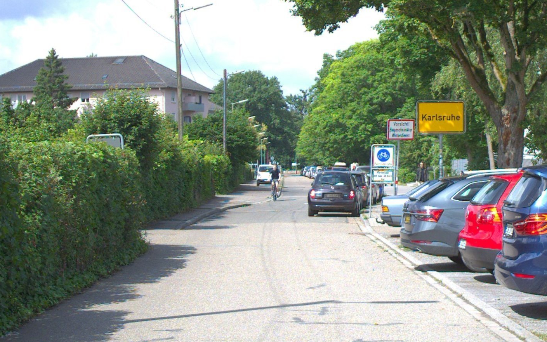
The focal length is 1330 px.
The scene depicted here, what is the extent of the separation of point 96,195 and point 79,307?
2.95 m

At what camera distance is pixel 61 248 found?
1486cm

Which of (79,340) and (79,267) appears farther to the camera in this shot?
(79,267)

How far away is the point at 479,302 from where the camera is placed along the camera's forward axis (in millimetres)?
15467

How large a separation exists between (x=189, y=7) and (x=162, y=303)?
108 feet

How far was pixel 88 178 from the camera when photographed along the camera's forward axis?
17.1 metres

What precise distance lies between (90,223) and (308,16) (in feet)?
33.1

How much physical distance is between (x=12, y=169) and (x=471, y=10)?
12362mm

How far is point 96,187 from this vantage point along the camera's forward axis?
17.9m

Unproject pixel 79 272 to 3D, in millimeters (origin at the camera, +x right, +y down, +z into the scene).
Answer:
(-2510, 1308, 17238)

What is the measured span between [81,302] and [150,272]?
181 inches

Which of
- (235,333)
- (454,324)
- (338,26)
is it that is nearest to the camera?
(235,333)

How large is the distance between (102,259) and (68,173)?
2.06 metres

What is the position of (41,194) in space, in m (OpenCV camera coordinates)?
(-2.52, 0.25, 14.50)

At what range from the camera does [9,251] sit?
39.3ft

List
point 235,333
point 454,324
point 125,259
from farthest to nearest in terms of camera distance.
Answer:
point 125,259 → point 454,324 → point 235,333

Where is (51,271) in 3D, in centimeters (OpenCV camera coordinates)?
(-242, 108, 1448)

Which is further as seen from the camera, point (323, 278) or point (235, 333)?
point (323, 278)

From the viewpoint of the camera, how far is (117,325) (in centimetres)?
1320

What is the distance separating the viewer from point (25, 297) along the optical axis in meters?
12.9

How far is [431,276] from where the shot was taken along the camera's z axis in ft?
64.8

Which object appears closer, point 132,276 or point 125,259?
point 132,276

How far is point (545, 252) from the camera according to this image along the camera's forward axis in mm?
13056
